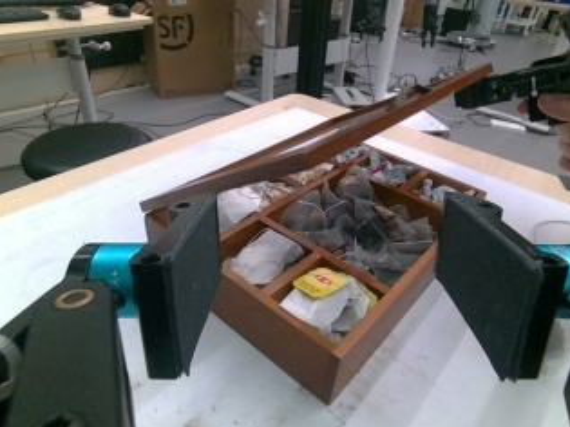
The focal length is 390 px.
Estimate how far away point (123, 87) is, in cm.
259.8
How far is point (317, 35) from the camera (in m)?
1.456
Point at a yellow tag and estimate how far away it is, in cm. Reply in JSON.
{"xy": [323, 281], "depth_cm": 26.7}
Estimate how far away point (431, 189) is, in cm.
40.3
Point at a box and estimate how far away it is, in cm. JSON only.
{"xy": [189, 35], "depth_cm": 241.6}
